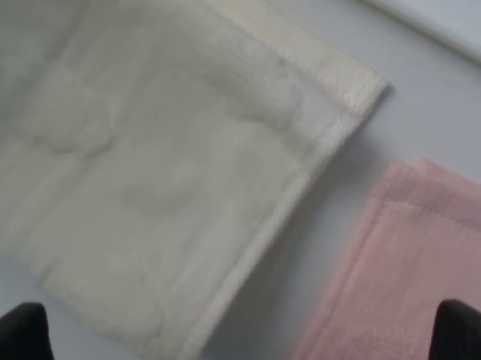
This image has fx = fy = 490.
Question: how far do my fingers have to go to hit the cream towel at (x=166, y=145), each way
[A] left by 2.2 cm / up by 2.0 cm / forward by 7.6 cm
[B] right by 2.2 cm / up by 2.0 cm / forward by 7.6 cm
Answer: A

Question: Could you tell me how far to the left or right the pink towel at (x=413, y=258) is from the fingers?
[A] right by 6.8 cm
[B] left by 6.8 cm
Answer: A

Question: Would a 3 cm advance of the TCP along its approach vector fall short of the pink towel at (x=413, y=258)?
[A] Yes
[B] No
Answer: A

